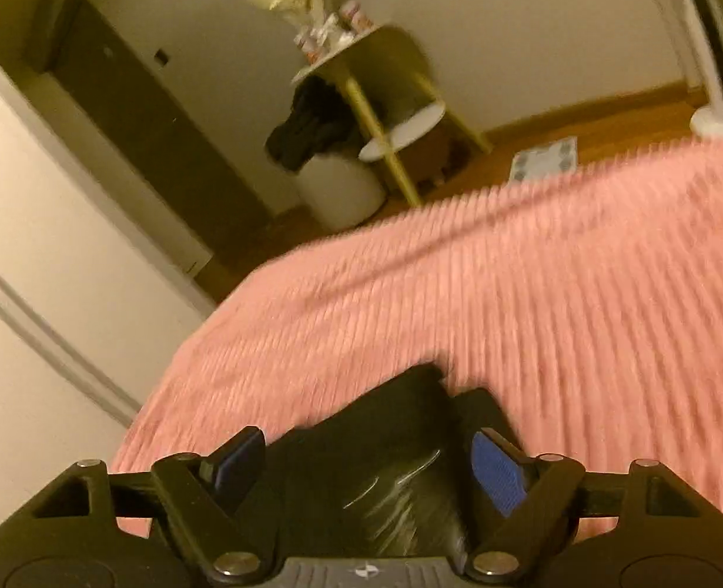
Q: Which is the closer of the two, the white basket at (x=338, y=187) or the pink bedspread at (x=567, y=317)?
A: The pink bedspread
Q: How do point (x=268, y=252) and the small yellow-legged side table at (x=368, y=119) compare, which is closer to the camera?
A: The small yellow-legged side table at (x=368, y=119)
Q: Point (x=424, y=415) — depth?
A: 0.23 metres
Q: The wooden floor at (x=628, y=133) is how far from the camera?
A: 1.30 metres
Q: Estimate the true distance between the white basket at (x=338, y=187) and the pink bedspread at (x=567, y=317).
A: 1.66 metres
